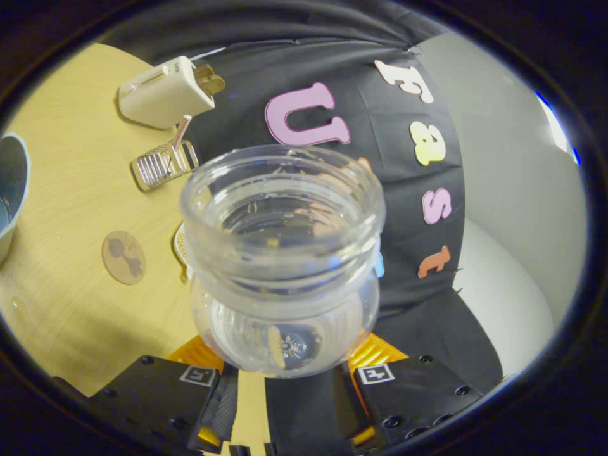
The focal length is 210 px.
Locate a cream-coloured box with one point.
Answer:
(167, 92)

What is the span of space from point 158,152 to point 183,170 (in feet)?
0.218

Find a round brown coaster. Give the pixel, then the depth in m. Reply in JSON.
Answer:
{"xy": [123, 256], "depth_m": 0.207}

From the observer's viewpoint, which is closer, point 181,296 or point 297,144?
point 181,296

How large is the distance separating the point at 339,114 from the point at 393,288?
101.0 cm

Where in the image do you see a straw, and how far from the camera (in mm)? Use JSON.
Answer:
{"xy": [182, 129], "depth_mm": 248}

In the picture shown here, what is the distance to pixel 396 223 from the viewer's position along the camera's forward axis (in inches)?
35.69

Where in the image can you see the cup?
[2, 199]

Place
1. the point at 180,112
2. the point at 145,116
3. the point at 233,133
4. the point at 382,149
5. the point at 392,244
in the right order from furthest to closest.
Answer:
the point at 392,244, the point at 382,149, the point at 233,133, the point at 180,112, the point at 145,116

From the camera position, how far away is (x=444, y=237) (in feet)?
3.255

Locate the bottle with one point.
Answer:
(282, 253)

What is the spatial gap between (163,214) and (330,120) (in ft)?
2.362

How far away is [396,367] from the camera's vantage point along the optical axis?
0.062m

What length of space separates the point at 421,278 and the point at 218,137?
4.259ft

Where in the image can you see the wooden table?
(69, 304)

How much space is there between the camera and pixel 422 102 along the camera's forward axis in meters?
0.745

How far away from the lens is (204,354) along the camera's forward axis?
0.077 meters

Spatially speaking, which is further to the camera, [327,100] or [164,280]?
[327,100]

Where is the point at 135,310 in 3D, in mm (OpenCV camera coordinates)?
(-228, 127, 191)

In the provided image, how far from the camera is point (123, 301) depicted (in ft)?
0.576

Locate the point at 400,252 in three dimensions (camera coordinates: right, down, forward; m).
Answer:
(0.487, 0.135, 0.958)

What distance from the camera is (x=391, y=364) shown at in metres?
0.065

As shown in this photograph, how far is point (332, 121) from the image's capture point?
0.734 metres
